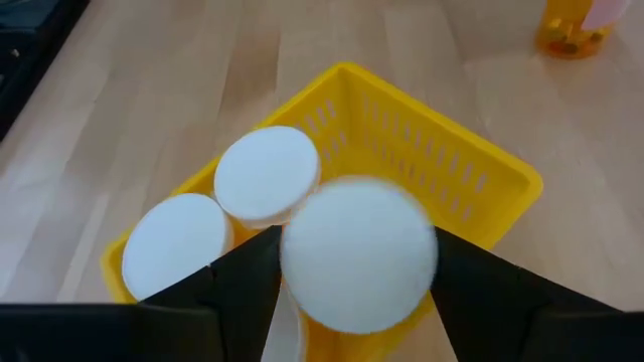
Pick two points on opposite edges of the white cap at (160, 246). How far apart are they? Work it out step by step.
Real size ≈ 4.2 cm
Endpoints: (122, 269), (222, 211)
Size in pixels = √((222 - 122)² + (269 - 211)²) = 116 px
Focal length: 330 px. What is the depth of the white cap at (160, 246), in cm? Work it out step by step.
Depth = focal length × real size / size in pixels = 330 × 4.2 / 116 = 11.9 cm
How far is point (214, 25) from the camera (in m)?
0.339
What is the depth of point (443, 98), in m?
0.214
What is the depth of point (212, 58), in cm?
30.7
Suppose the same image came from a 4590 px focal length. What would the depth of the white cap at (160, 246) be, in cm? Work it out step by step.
Depth = focal length × real size / size in pixels = 4590 × 4.2 / 116 = 166.2 cm
